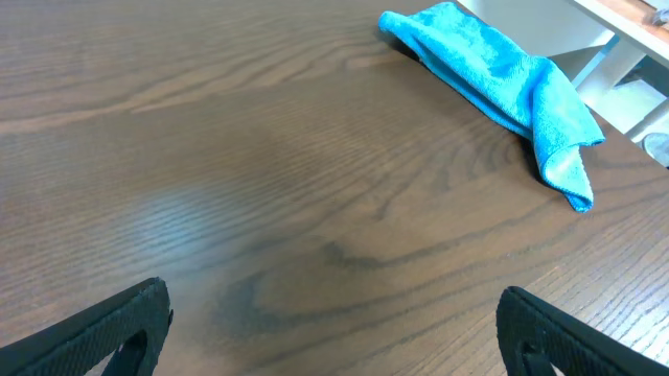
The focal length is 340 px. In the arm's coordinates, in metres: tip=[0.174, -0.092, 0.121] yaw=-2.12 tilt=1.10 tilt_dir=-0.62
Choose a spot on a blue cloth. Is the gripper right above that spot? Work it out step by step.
Blue cloth: at (512, 83)
Spot straight below the gripper: below the picture
Gap right in the picture ≈ 0.210 m
Gap up in the picture ≈ 0.287 m
Picture right, in the arm's axes = (cos(yaw), sin(yaw)) = (cos(-2.12), sin(-2.12)) = (-0.522, -0.853)
Picture up, in the arm's axes = (-sin(yaw), cos(yaw)) = (0.853, -0.522)
Move = gap right × picture right + gap up × picture up = 0.210 × (-0.522, -0.853) + 0.287 × (0.853, -0.522) = (0.135, -0.329) m
New position = tip + move = (0.174, -0.092) + (0.135, -0.329) = (0.309, -0.421) m
Distance to move = √(0.135² + (-0.329)²) = 0.356 m
Lined up (within 0.02 m)? 0.356 ≥ 0.02, so no
